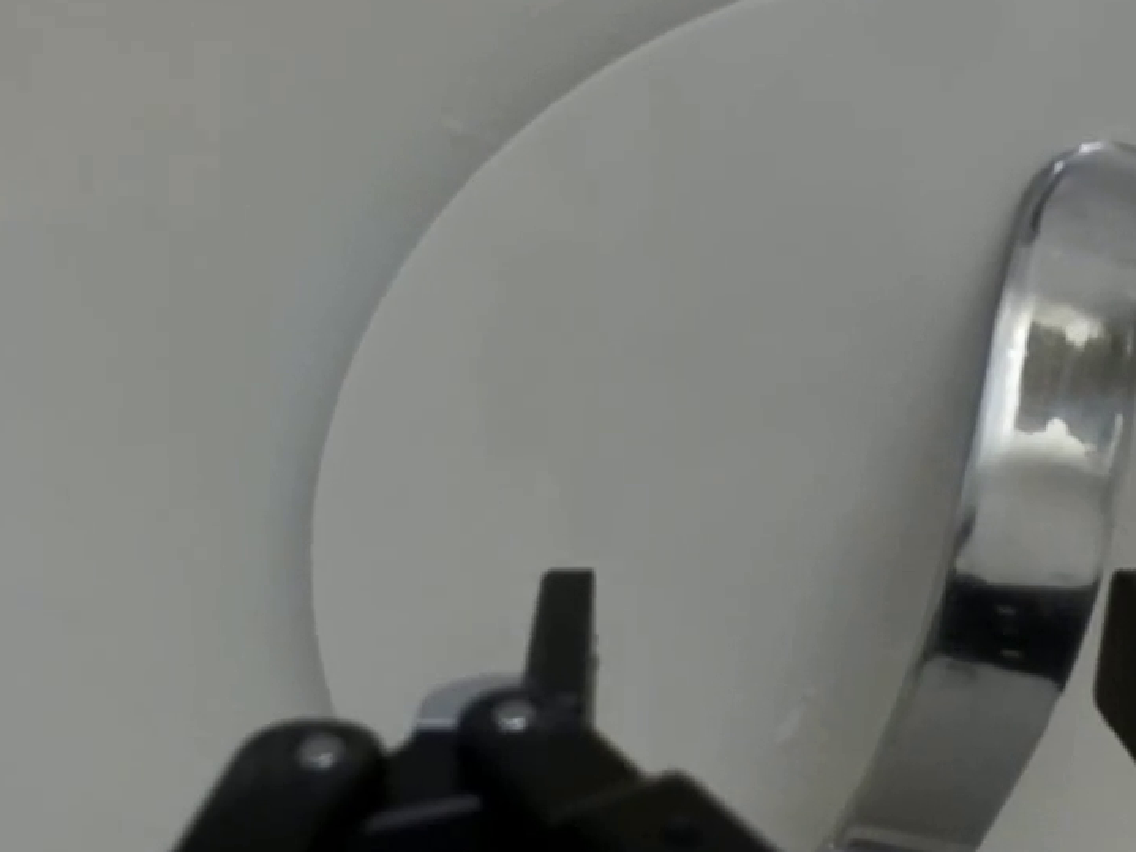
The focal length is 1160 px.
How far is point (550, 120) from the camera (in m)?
0.17
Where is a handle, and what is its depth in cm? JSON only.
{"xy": [1048, 482], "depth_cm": 17.2}
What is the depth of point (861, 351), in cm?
17.6
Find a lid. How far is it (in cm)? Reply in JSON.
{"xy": [688, 323], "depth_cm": 17.9}
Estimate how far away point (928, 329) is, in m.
0.17
